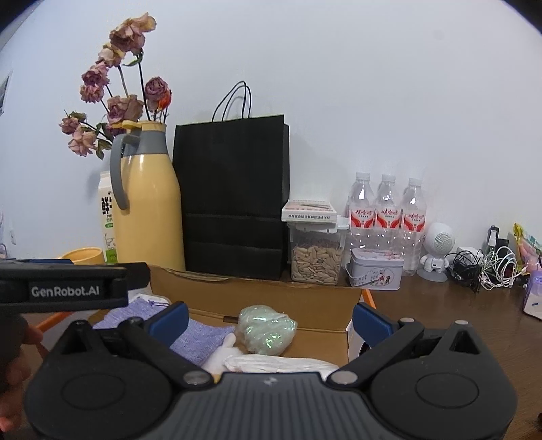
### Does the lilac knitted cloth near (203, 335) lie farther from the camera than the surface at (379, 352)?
Yes.

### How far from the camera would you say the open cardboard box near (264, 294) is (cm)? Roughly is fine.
33

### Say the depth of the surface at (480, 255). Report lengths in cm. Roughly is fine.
45

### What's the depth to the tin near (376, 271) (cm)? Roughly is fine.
45

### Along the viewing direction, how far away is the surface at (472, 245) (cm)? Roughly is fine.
52

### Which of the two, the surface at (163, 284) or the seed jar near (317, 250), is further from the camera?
seed jar near (317, 250)

